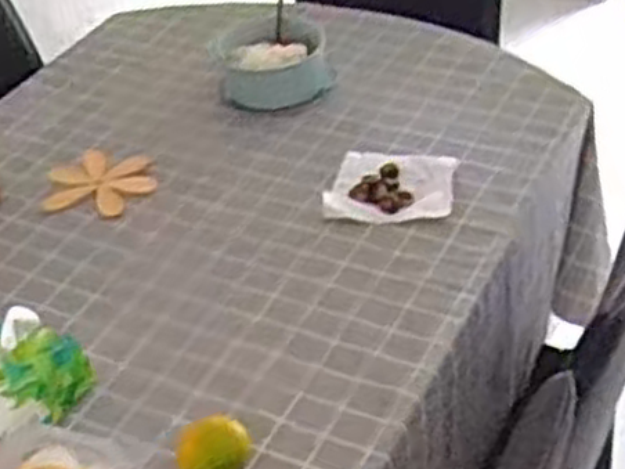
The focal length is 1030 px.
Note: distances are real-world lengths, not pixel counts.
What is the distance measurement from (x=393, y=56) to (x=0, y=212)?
63.6cm

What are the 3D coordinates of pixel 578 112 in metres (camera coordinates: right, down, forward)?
(0.379, -0.173, 1.455)

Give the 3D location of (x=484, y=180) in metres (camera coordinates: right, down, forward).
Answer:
(0.225, -0.070, 1.335)

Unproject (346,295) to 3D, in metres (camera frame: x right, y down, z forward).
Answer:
(0.038, 0.068, 1.147)

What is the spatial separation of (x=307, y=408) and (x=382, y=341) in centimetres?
11.6

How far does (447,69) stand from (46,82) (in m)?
0.637

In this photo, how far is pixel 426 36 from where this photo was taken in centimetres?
164.7

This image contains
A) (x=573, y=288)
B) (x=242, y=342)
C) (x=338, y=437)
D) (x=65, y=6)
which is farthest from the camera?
(x=65, y=6)

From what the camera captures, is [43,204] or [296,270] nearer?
[296,270]

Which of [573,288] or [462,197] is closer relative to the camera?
[462,197]

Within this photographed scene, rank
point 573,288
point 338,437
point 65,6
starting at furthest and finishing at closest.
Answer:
1. point 65,6
2. point 573,288
3. point 338,437

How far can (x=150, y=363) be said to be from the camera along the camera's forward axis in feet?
3.665

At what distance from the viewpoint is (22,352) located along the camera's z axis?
1038 mm

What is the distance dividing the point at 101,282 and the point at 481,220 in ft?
1.526

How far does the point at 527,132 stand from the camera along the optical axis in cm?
142.6

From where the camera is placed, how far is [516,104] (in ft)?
4.919

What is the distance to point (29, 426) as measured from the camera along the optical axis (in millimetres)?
981

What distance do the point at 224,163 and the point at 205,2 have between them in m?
0.604

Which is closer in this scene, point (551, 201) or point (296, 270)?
point (296, 270)

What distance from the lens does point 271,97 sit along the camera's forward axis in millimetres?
1529

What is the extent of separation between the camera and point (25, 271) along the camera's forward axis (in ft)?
4.132

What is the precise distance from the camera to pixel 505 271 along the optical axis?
1.230 m

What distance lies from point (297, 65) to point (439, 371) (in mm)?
623
